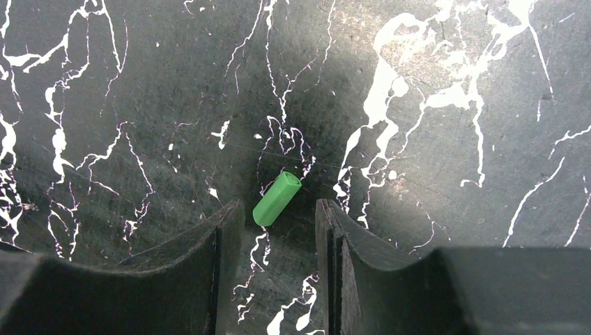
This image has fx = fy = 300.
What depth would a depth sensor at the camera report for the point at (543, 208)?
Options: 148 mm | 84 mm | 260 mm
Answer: 148 mm
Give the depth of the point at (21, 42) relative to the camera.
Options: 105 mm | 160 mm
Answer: 160 mm
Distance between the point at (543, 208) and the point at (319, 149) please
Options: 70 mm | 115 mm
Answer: 115 mm
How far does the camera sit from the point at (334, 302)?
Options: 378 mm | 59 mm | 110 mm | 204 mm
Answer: 110 mm
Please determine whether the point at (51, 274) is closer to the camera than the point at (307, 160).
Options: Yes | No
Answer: Yes
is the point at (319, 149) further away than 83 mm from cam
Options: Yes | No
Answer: Yes
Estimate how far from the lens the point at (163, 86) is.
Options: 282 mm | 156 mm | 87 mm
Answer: 156 mm
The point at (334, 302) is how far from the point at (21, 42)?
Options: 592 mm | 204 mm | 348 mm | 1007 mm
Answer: 204 mm
